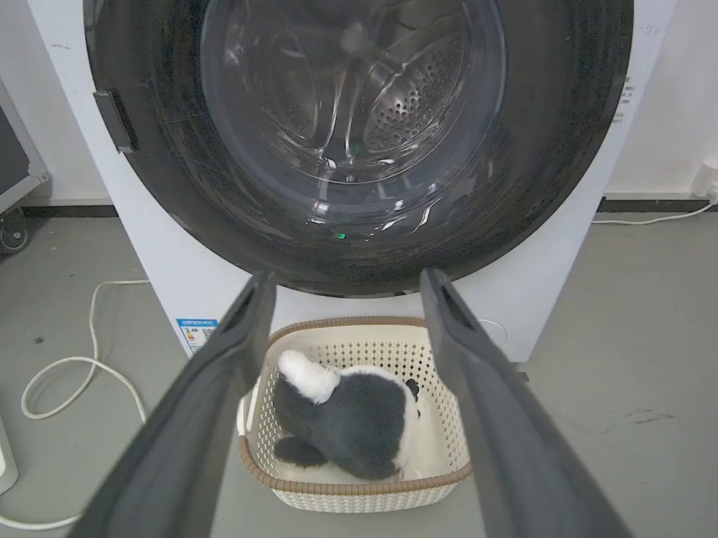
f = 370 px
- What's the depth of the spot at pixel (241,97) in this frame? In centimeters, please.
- Approx. 39.3cm
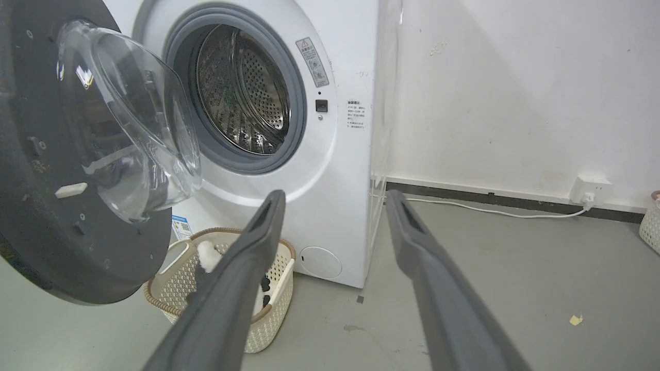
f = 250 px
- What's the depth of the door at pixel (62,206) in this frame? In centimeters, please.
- Approx. 23.2cm
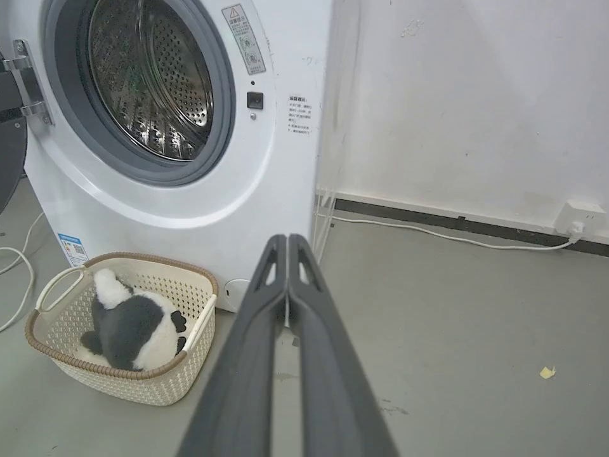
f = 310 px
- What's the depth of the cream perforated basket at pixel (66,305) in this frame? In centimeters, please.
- Approx. 55.9cm
